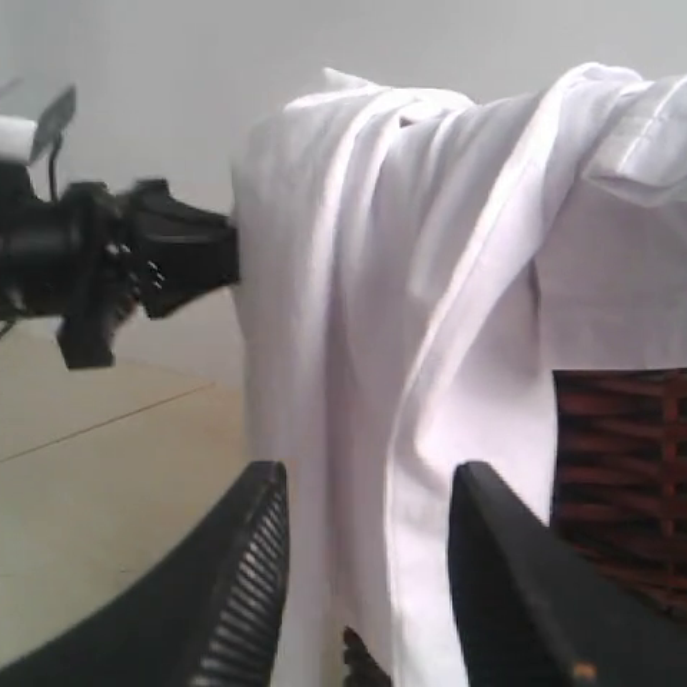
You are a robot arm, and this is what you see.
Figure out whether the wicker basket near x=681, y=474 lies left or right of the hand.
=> right
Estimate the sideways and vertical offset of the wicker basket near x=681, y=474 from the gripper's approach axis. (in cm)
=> 10.4 centimeters to the right; 5.7 centimeters down
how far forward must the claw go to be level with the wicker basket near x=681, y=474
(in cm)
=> 9.6 centimeters
